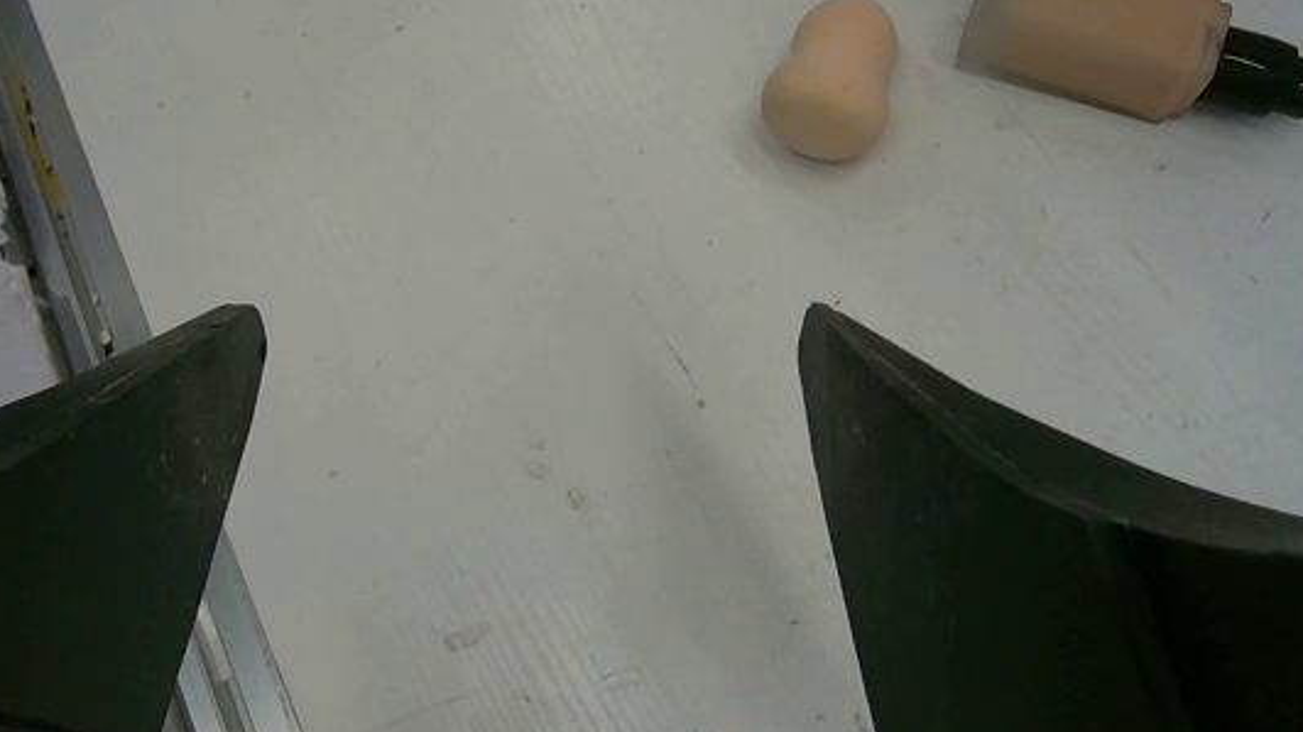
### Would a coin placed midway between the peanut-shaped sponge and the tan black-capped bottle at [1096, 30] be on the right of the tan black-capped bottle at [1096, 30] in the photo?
no

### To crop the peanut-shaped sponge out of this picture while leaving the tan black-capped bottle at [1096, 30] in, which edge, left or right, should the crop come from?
left

